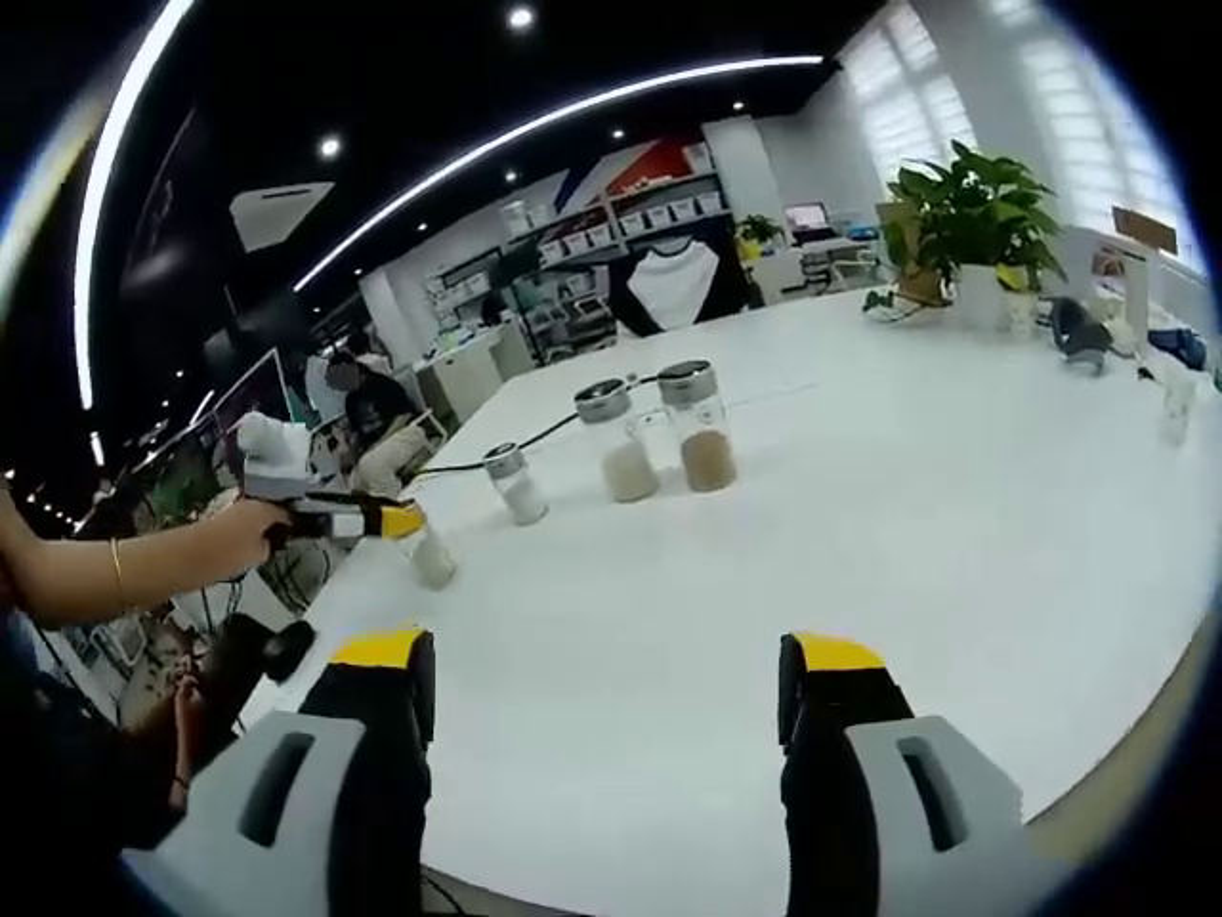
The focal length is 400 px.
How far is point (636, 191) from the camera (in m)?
4.266
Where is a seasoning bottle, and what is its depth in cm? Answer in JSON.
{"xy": [684, 383], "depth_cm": 35.7}
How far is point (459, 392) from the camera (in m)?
3.452
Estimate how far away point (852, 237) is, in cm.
243.0
